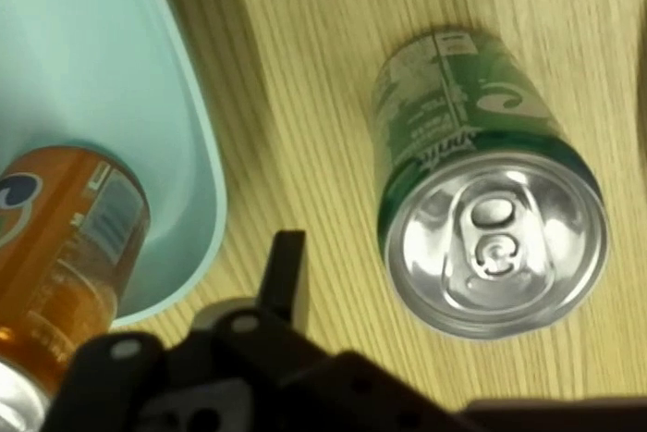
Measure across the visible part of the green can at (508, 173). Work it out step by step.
Real size ≈ 4.8 cm
Endpoints: (379, 204), (580, 157)
Size in pixels = √((580 - 379)² + (204 - 157)²) = 206 px
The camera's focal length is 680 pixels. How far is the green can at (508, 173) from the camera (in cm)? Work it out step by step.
Distance from the camera = focal length × real size / size in pixels = 680 × 4.8 / 206 = 15.8 cm
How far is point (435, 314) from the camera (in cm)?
16.7
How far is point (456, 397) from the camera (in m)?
0.33
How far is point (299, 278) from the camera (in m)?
0.14
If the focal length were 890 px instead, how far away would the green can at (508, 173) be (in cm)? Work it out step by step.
Distance from the camera = focal length × real size / size in pixels = 890 × 4.8 / 206 = 20.7 cm
